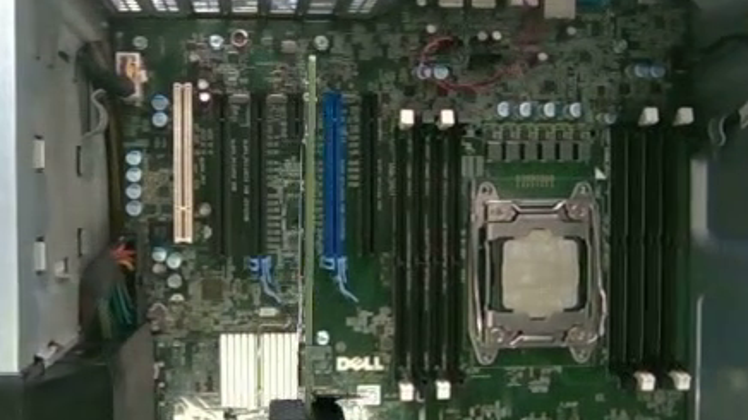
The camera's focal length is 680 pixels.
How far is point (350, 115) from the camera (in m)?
0.38
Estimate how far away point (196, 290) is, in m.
0.38
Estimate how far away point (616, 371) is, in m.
0.38
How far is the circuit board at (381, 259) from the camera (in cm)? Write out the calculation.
Actual size ≈ 26.5 cm
Opposite edges: (138, 273), (609, 247)
Size in the image = sqrt((609 - 138)^2 + (273 - 247)^2) = 472 px
Depth = focal length * actual size / size in the image = 680 * 26.5 / 472 = 38.2 cm
